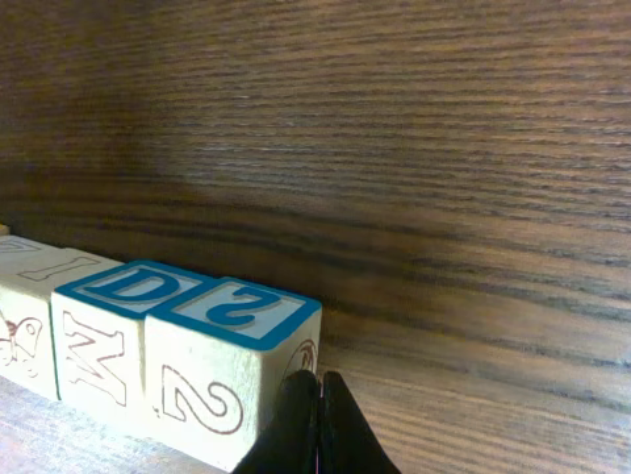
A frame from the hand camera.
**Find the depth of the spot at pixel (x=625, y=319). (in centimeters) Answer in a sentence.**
The camera is 8.6 centimeters from the spot at pixel (x=625, y=319).

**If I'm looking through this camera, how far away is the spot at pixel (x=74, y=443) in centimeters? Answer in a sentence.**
It's 16.6 centimeters away.

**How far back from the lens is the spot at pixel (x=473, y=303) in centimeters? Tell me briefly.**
Approximately 9.7 centimeters.

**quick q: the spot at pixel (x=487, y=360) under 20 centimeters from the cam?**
yes

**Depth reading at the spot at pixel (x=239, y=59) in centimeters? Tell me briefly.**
Close to 10.8 centimeters.

